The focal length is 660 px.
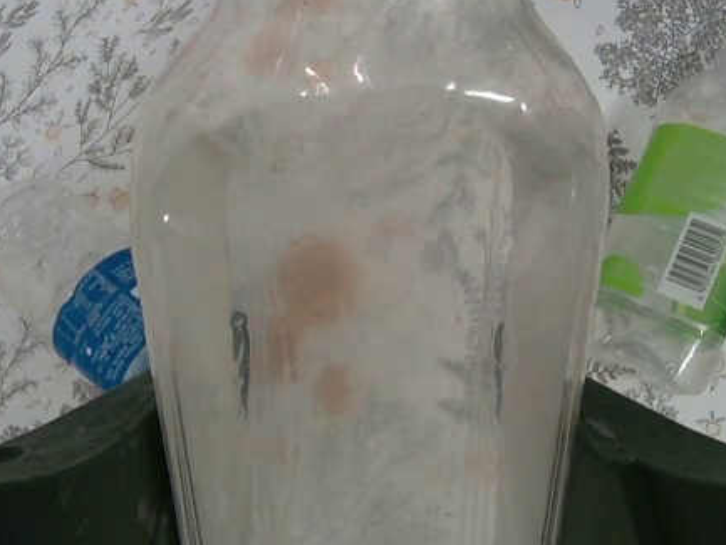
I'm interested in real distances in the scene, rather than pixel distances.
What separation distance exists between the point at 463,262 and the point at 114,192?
1.122 feet

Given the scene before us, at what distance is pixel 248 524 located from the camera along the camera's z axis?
0.085m

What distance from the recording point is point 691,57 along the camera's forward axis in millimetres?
312

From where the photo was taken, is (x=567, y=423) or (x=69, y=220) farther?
(x=69, y=220)

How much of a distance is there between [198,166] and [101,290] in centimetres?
24.6

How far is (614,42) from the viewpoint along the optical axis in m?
0.322

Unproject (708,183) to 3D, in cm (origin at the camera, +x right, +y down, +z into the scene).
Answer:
(13.1, -3.4, 24.6)

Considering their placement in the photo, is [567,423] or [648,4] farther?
[648,4]

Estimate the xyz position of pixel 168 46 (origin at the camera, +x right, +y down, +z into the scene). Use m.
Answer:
(-0.116, -0.135, 0.385)

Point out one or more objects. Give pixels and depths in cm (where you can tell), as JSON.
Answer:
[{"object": "green-labelled bottle", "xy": [689, 242], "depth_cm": 24.5}, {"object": "tall clear bottle", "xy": [371, 269]}, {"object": "blue-labelled bottle", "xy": [88, 306], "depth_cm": 29.7}]

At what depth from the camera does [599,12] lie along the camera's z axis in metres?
0.327

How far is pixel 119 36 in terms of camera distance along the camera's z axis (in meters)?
0.395

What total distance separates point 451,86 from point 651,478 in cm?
4.4

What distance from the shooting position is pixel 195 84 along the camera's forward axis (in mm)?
76

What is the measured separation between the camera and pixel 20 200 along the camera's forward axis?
1.268 feet

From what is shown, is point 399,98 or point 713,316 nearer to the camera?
point 399,98

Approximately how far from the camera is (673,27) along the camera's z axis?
12.47 inches

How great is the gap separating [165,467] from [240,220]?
40mm
